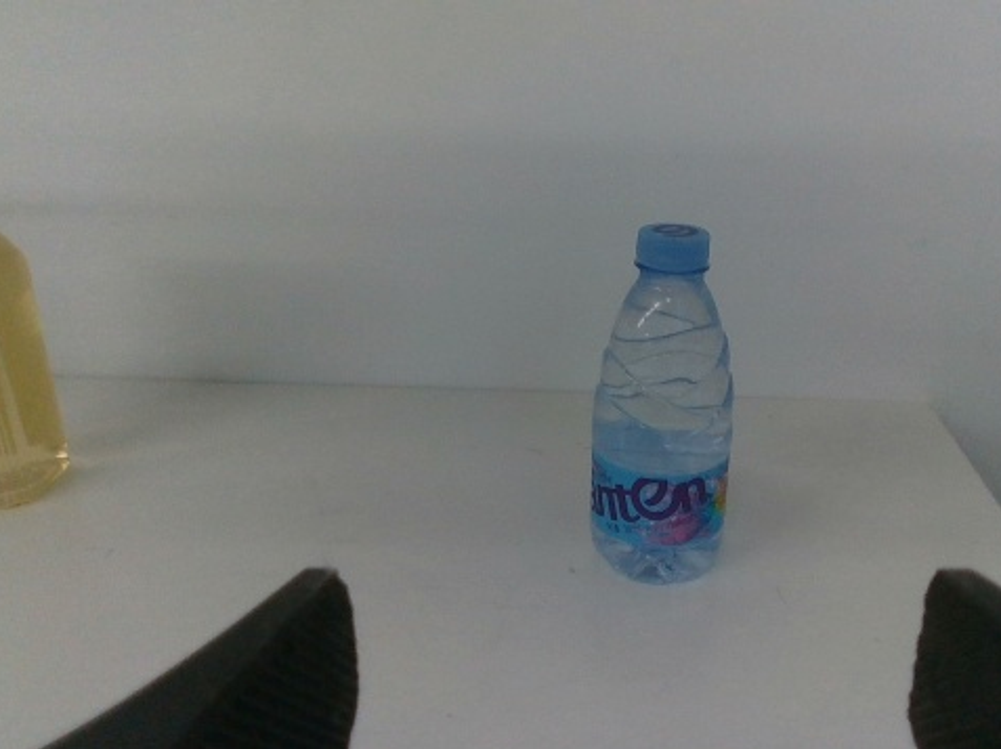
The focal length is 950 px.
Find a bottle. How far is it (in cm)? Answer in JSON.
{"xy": [664, 391], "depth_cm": 42.8}
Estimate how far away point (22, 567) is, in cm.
46.0
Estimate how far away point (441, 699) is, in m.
0.380
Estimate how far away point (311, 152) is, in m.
0.621
